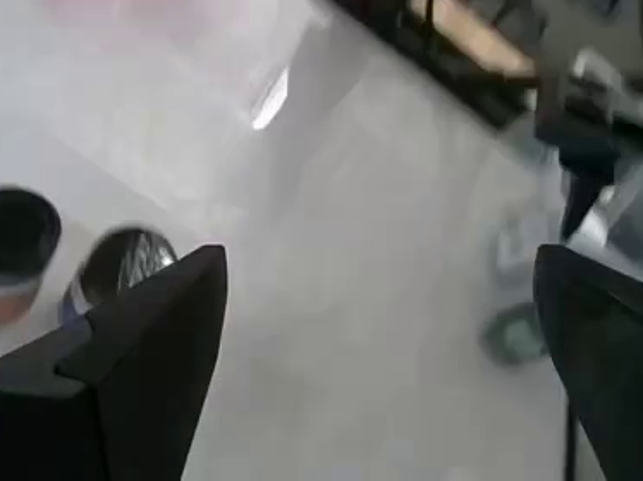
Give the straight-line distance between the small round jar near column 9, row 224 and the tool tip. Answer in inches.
8.9
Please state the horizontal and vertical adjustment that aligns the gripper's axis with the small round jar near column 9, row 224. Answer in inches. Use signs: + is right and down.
-6.5, 2.2
